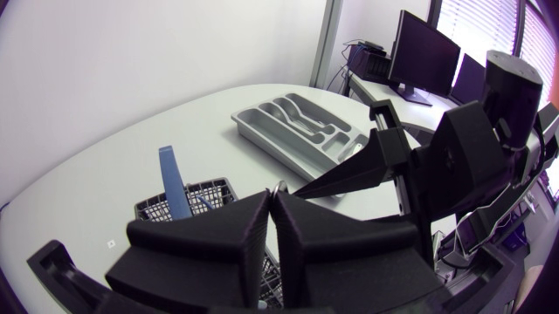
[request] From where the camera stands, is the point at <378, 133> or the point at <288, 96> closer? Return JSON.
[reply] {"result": "point at <378, 133>"}
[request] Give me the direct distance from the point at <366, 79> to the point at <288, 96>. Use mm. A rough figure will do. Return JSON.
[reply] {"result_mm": 786}
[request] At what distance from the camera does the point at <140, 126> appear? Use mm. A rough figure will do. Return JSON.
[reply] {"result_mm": 540}
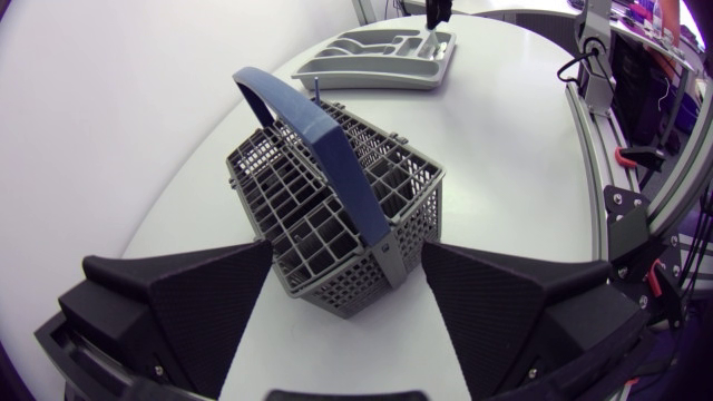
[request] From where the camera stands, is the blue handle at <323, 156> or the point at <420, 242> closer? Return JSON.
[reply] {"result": "blue handle at <323, 156>"}
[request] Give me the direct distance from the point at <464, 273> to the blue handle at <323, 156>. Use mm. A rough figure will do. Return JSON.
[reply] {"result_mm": 78}
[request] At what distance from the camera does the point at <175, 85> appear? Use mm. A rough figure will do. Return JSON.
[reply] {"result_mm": 551}
